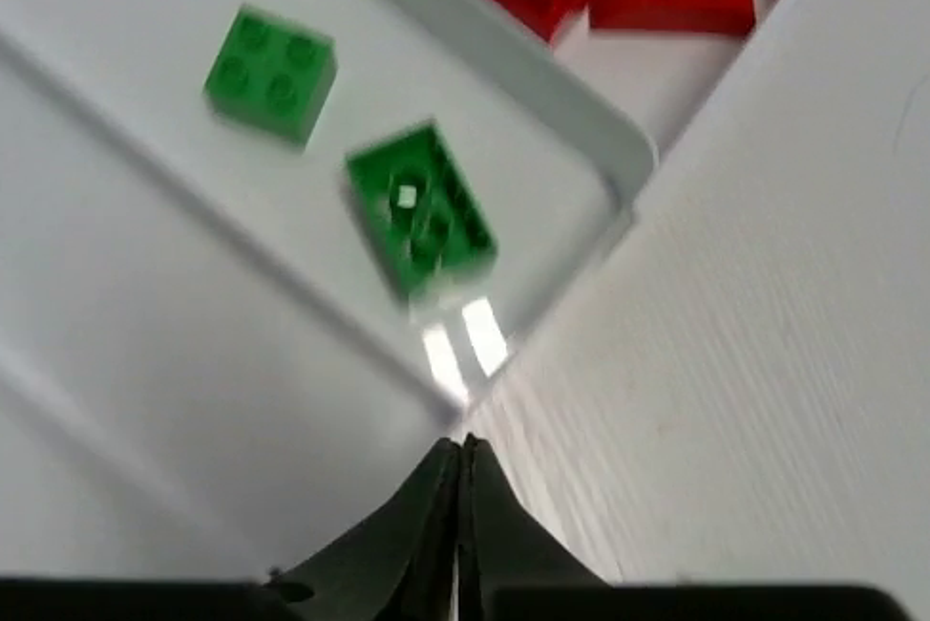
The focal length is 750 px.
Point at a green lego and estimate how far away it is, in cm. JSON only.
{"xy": [274, 69], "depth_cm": 24.5}
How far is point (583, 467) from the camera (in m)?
0.260
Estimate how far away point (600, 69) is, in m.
0.280
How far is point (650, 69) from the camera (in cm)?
28.3
